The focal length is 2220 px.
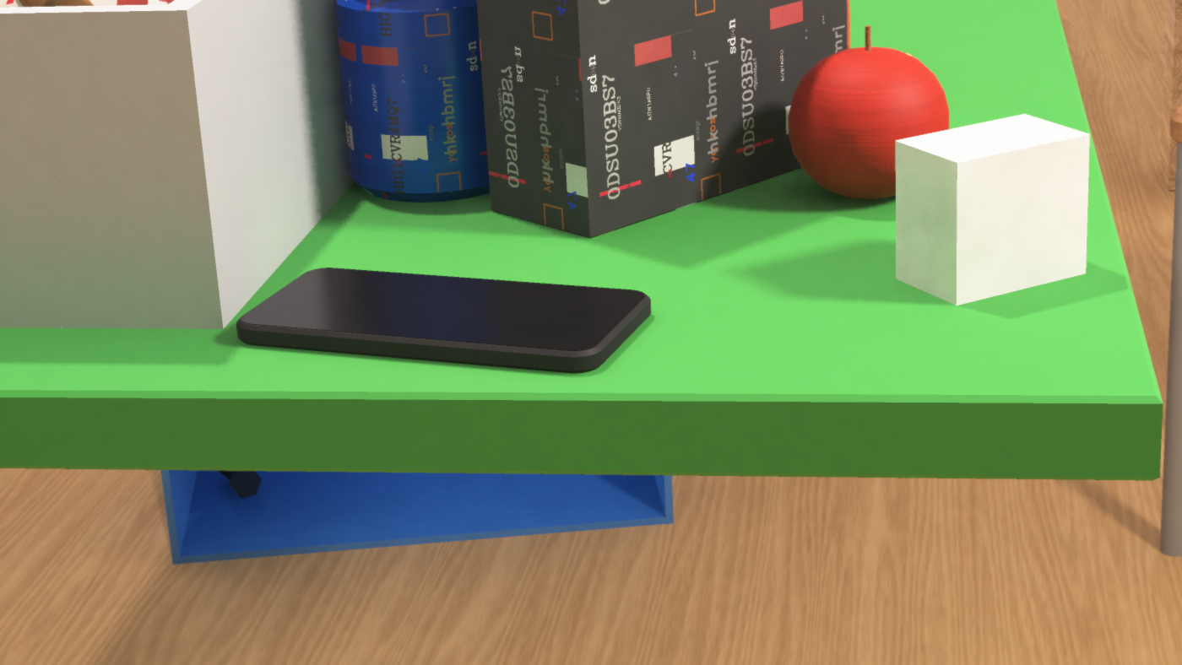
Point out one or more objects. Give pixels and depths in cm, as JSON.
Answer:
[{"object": "phone", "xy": [447, 319], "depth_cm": 79.6}]

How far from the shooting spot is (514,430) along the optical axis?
0.751 metres

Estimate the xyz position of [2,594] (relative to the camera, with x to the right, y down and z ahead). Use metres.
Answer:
(-0.612, 0.273, 2.306)

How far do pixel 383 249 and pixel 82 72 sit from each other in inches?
6.21

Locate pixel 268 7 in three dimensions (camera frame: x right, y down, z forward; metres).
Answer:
(-0.127, -0.128, 0.874)

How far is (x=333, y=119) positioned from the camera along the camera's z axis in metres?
0.966

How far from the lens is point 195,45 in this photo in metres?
0.791

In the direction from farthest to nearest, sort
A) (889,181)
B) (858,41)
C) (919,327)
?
(858,41) > (889,181) > (919,327)

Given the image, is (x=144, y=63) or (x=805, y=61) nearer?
(x=144, y=63)

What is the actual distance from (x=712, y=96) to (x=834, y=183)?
2.52 inches

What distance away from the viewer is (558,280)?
2.808ft

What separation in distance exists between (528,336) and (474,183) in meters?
0.198

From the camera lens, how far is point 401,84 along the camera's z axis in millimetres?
941

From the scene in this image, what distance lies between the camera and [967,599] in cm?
218.7

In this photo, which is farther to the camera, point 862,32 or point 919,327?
point 862,32

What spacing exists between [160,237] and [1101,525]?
168.3 centimetres

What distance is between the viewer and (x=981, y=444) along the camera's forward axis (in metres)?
0.729

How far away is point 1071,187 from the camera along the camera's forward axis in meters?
0.817
